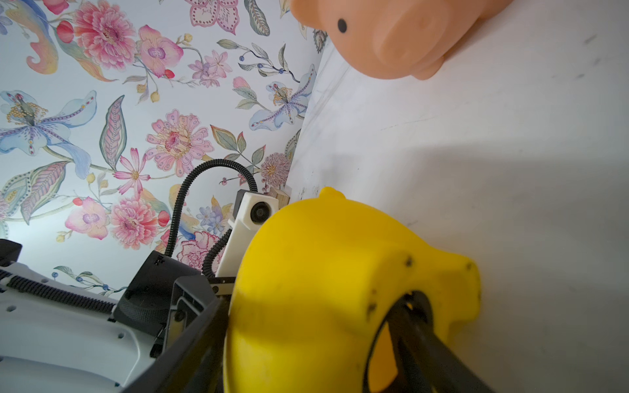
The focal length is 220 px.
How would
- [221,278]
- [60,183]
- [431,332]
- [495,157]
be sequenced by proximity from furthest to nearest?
[60,183] → [221,278] → [495,157] → [431,332]

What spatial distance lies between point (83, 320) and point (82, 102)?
49.8 cm

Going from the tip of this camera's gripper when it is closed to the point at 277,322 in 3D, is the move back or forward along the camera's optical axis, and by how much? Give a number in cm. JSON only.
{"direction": "back", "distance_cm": 2.2}

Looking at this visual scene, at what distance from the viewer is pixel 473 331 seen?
9.5 centimetres

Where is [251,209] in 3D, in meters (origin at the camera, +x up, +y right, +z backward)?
(-0.018, -0.050, -0.197)

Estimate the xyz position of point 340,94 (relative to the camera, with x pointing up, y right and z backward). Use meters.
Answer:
(0.134, 0.051, -0.338)

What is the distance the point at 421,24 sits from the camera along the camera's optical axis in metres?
0.108

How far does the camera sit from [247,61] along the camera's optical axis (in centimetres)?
56.9

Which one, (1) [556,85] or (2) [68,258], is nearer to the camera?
(1) [556,85]

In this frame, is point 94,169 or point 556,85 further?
point 94,169

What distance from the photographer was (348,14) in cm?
12.0

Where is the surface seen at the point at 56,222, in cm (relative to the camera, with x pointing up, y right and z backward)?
(-7.3, -56.6, -49.6)

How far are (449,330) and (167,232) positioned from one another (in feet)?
2.042

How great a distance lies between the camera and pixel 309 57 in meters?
0.610

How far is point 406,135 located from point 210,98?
533 mm

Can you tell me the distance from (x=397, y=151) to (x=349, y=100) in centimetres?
15.2

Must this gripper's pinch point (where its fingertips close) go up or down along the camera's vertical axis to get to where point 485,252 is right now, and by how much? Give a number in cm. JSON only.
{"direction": "up", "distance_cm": 2.4}

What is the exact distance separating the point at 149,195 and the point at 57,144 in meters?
0.201

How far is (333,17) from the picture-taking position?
131mm

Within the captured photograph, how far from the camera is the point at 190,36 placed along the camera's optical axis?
1.728 feet

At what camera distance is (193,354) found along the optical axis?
6.9cm

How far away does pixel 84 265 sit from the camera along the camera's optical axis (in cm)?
51.9

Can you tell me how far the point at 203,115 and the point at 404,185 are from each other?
1.793 ft

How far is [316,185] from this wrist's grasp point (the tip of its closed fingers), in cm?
24.4

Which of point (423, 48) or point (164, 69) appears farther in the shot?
point (164, 69)

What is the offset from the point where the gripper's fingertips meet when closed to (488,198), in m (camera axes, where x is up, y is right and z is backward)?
(0.046, 0.083, -0.006)

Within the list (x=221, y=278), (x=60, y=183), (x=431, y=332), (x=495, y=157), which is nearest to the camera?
(x=431, y=332)
